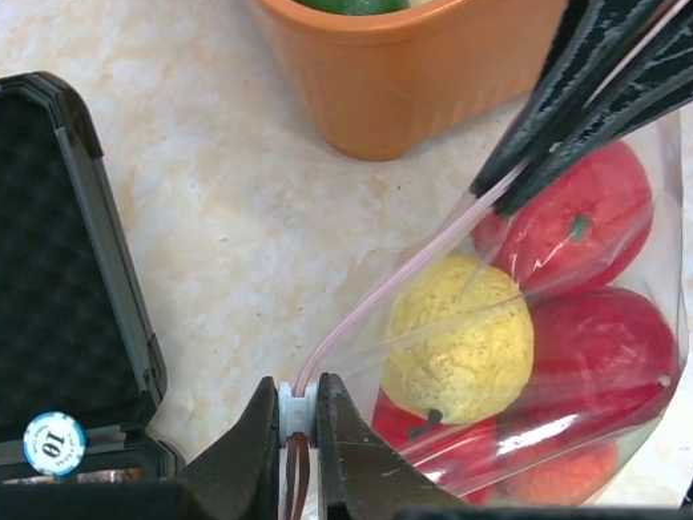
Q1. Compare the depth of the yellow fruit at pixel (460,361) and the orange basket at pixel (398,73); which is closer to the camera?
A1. yellow fruit

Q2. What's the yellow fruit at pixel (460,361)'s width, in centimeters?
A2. 6.1

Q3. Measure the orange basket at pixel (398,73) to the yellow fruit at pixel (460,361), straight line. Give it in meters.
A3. 0.187

